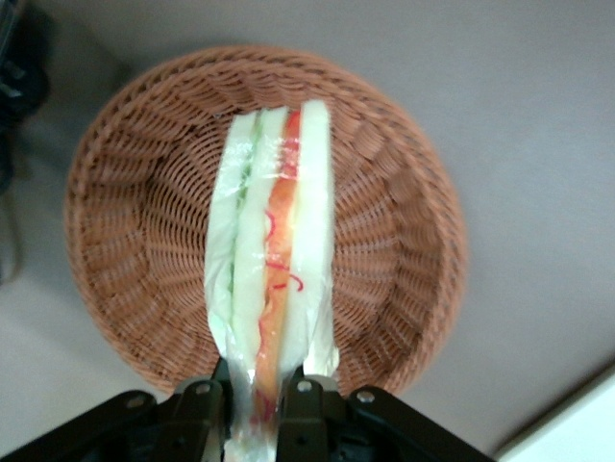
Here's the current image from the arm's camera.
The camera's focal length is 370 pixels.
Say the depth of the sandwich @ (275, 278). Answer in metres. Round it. roughly 0.14 m
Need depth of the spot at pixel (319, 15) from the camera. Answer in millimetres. roughly 258 mm
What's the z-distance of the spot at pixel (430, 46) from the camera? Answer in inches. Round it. roughly 10 in
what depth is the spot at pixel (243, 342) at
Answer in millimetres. roughly 137 mm
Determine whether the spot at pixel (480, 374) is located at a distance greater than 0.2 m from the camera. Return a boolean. true
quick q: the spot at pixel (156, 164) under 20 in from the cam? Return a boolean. true
